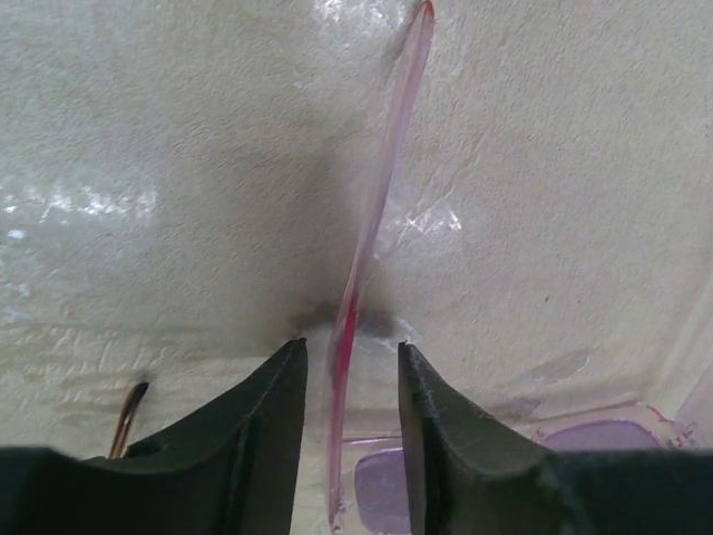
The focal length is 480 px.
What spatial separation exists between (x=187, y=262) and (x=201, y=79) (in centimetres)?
4.8

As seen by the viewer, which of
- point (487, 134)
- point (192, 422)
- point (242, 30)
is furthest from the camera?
point (487, 134)

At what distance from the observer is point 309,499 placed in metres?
0.19

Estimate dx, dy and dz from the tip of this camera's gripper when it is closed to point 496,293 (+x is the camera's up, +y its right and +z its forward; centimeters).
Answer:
(1.7, 4.8, 1.0)

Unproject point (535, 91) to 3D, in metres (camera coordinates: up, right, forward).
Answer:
(0.047, 0.048, 0.127)

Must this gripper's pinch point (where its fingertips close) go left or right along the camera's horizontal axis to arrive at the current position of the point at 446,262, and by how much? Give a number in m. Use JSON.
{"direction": "right", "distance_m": 0.029}

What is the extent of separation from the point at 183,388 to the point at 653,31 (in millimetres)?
171

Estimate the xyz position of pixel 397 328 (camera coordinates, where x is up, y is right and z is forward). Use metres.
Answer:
(-0.020, 0.014, 0.158)

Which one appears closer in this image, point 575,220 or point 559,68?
point 559,68

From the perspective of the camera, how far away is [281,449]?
0.364 ft

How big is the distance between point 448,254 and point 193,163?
0.253ft

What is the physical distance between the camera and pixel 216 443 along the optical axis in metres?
0.07

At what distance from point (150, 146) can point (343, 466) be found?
0.439 feet

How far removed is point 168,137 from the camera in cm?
11.6

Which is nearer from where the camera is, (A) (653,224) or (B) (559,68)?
(B) (559,68)

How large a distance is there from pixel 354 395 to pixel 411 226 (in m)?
0.07

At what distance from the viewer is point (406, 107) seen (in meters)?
0.12

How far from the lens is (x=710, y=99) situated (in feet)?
0.45

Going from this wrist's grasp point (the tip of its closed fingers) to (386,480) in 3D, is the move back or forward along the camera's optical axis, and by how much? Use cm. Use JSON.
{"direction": "forward", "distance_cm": 4.3}

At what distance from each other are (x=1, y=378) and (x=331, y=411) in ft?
0.33

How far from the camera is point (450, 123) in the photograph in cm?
12.7

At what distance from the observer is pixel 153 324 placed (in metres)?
0.14

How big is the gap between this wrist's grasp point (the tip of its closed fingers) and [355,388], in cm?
2.5

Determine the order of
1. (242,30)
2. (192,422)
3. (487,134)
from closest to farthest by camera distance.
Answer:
(192,422) → (242,30) → (487,134)

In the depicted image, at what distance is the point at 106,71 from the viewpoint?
0.11 m

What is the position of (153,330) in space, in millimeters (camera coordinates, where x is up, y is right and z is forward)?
(-18, -59, 141)

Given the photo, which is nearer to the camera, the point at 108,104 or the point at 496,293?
the point at 108,104
